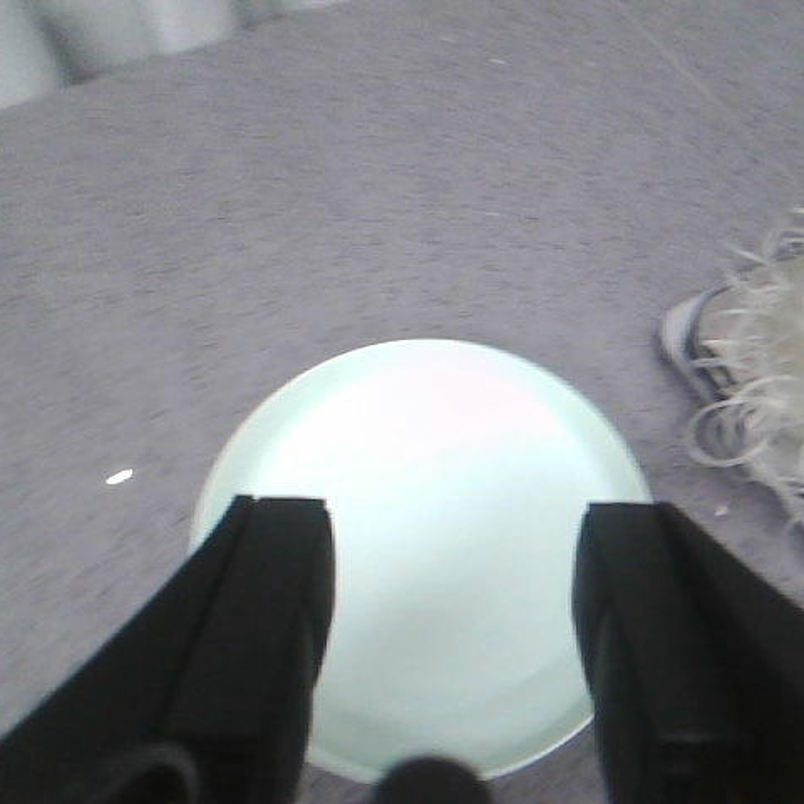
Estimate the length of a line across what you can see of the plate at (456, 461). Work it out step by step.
True span ≈ 18.3 cm
Edges: (335, 358), (548, 751)
Span in the image = sqrt((548 - 335)^2 + (751 - 358)^2) = 447 px
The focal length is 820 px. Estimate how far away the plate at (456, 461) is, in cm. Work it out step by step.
Distance from the camera = focal length * true span / span in the image = 820 * 18.3 / 447 = 33.6 cm
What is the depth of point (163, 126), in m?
0.479
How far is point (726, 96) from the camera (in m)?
0.493
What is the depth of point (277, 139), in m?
0.473
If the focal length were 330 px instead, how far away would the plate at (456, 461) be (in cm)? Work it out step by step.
Distance from the camera = focal length * true span / span in the image = 330 * 18.3 / 447 = 13.5 cm
